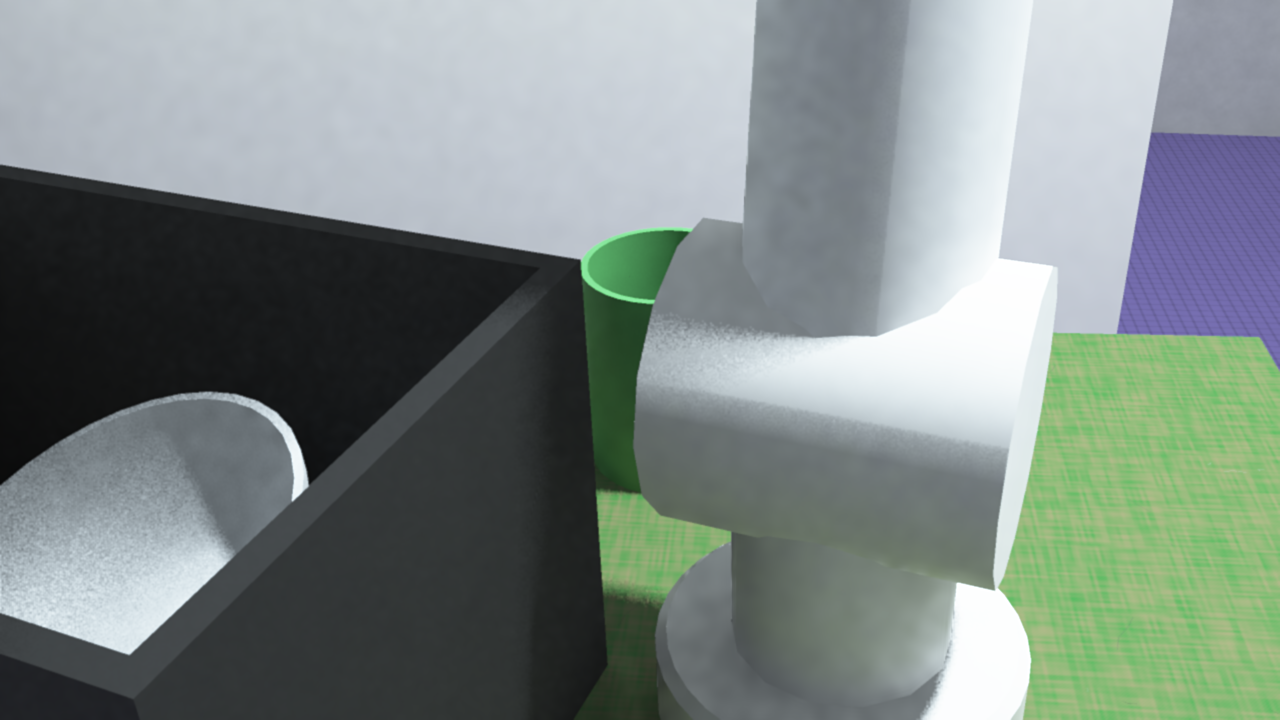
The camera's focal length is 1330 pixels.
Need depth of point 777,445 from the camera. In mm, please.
374 mm
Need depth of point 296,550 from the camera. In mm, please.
298 mm
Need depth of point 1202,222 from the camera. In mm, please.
2735 mm
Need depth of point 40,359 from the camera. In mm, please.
532 mm
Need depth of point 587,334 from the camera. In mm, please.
575 mm
